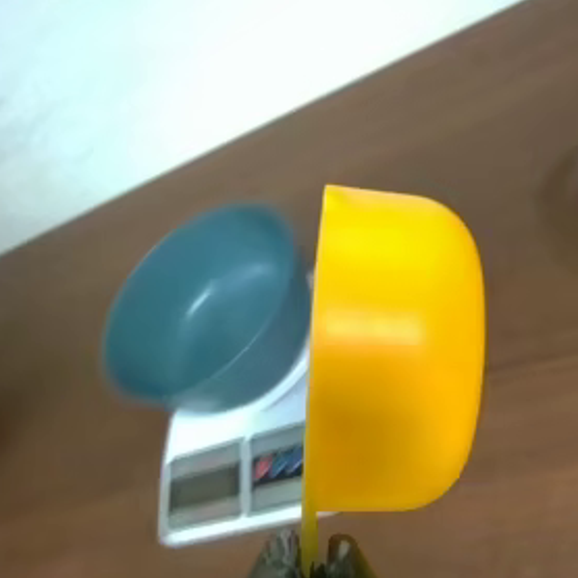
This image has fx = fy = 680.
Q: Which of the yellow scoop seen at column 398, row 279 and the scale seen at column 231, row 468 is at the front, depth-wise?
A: yellow scoop
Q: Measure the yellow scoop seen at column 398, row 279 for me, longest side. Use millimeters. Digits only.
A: 50
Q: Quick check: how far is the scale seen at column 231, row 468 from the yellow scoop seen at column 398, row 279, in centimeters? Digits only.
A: 40.7
